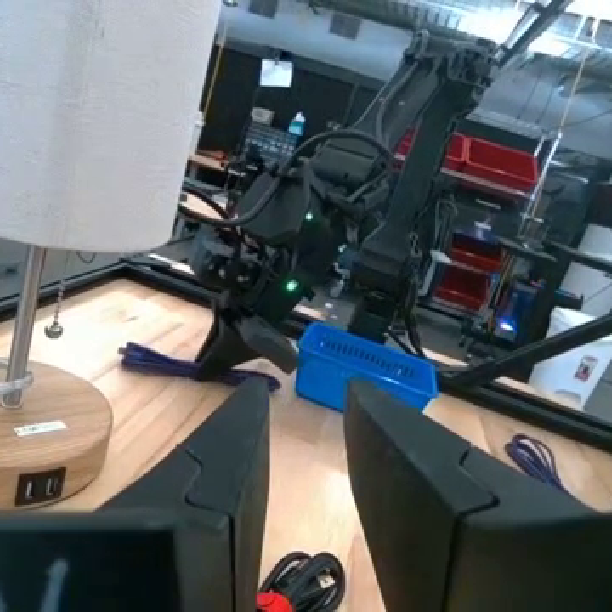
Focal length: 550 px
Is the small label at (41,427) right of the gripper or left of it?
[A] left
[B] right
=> [A] left
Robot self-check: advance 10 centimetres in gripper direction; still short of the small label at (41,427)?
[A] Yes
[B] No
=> [A] Yes
